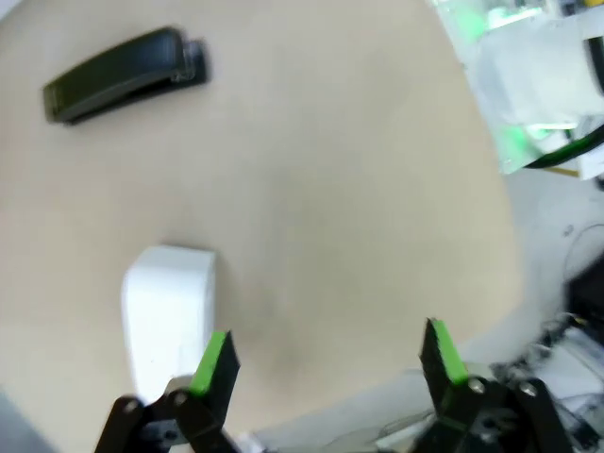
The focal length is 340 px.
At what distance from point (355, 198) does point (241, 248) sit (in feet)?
0.310

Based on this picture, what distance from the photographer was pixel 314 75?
0.740 feet

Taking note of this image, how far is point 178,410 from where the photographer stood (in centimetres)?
9.0

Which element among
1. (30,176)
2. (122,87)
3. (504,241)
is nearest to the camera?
(122,87)

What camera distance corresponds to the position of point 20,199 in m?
0.212

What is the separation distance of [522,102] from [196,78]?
1.165ft

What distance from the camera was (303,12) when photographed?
210 millimetres

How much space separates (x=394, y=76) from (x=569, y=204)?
135.4 cm

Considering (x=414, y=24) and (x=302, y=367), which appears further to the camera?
(x=302, y=367)

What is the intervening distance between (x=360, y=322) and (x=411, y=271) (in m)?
0.062

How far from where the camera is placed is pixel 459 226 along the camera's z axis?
27.4 cm

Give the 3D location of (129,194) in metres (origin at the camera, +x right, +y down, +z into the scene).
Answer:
(-0.134, -0.037, 0.229)

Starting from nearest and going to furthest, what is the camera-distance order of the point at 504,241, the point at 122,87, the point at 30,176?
the point at 122,87 < the point at 30,176 < the point at 504,241

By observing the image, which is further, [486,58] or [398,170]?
[486,58]

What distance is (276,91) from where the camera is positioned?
22.5cm

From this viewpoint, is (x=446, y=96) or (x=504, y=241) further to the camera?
(x=504, y=241)

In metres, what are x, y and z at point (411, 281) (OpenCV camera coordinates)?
(0.088, 0.032, 0.282)

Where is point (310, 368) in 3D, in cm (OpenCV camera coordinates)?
(0.2, 11.2, 29.3)

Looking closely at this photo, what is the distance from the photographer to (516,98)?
1.083 ft

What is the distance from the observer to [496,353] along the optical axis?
1266 mm

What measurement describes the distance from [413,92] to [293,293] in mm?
186

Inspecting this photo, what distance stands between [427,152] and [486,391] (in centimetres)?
20.6

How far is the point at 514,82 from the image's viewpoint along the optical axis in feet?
1.053
